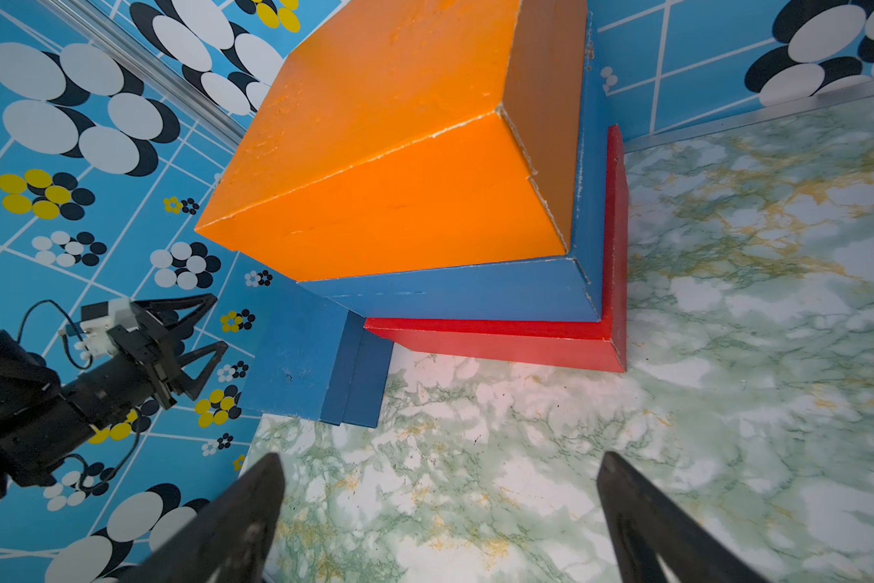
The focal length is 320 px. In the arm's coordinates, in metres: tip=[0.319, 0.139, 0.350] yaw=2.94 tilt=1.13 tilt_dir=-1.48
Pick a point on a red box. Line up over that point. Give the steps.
Red box: at (577, 345)
Where the gripper would land: (605, 505)
Offset right in the image: about 0.020 m, ignoring height (the point only appears left of the landing spot because of the viewpoint)
Offset up in the image: about 0.122 m
Image right, in the arm's axes = (cos(yaw), sin(yaw)) = (cos(2.94), sin(2.94)) = (-0.980, 0.200)
Image up, in the arm's axes = (-sin(yaw), cos(yaw)) = (-0.200, -0.980)
Move = offset right * image right + offset up * image up = 0.020 * (-0.980, 0.200) + 0.122 * (-0.200, -0.980) = (-0.044, -0.116) m
Target = tip + move = (0.319, 0.139) + (-0.044, -0.116) = (0.275, 0.023) m
Length of the move = sqrt((-0.044)^2 + (-0.116)^2) = 0.124 m
Lined up before the move (within 0.02 m)? 0.124 >= 0.02, so no
